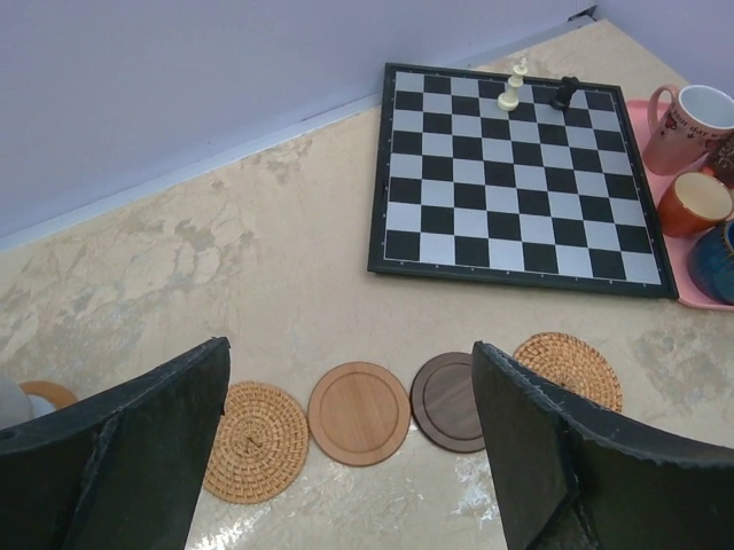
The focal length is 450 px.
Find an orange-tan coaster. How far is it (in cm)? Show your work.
Pixel: (358, 406)
Opposite edges: (359, 362), (359, 465)
Size in the image = 465 − 362 = 103 px
Actual size ≈ 8.7 cm
Depth = focal length × actual size / size in the image = 450 × 8.7 / 103 = 38.0 cm
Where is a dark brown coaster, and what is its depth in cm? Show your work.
Pixel: (442, 392)
Opposite edges: (437, 357), (452, 451)
Size in the image = √((452 − 437)² + (451 − 357)²) = 95 px
Actual size ≈ 8.3 cm
Depth = focal length × actual size / size in the image = 450 × 8.3 / 95 = 39.3 cm
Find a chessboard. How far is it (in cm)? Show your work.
Pixel: (529, 195)
Opposite edges: (377, 167), (648, 191)
Size in the image = √((648 − 377)² + (191 − 167)²) = 272 px
Actual size ≈ 31.1 cm
Depth = focal length × actual size / size in the image = 450 × 31.1 / 272 = 51.5 cm
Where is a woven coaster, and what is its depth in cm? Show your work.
Pixel: (260, 441)
Opposite edges: (244, 503), (277, 388)
Size in the image = √((277 − 244)² + (503 − 388)²) = 120 px
Actual size ≈ 9.4 cm
Depth = focal length × actual size / size in the image = 450 × 9.4 / 120 = 35.2 cm
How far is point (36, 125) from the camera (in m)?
0.41
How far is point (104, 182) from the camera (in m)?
0.49
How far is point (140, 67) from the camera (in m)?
0.42
